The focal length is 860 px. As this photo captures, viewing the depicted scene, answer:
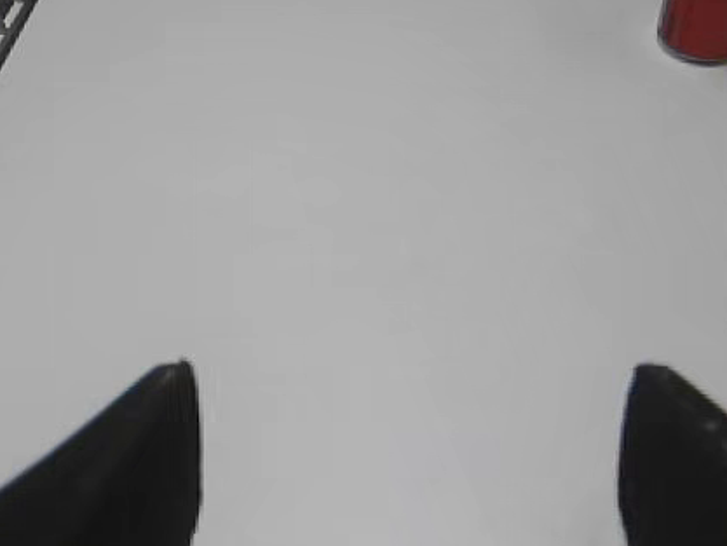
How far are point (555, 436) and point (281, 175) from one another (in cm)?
22.7

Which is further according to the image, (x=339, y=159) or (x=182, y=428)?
(x=339, y=159)

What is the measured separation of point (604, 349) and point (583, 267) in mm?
50

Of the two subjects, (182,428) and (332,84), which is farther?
(332,84)

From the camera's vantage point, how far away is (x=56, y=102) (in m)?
0.591

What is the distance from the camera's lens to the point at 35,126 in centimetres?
57.8

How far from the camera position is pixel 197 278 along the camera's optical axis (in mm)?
476

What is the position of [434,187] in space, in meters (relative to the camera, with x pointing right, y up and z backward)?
(0.042, 0.050, -0.496)

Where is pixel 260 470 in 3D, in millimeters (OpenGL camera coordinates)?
(-46, -89, -402)

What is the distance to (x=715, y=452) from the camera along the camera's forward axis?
0.303 feet

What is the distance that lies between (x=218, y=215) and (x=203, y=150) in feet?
0.196

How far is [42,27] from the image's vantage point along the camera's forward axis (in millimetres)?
651

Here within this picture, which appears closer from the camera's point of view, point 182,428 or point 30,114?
point 182,428

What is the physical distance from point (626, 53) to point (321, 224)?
9.21 inches

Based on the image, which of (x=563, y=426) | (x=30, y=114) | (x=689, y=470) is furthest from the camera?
(x=30, y=114)

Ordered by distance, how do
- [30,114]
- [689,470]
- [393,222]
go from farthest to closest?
[30,114]
[393,222]
[689,470]

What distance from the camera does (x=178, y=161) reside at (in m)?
0.537

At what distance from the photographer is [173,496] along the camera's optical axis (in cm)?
11.1

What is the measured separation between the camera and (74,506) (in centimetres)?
8.4

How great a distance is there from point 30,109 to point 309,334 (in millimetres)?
287

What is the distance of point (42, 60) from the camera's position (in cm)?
62.4

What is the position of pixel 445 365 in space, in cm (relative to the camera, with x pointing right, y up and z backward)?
(4.0, -4.5, -42.3)

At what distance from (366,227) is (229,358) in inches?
4.20
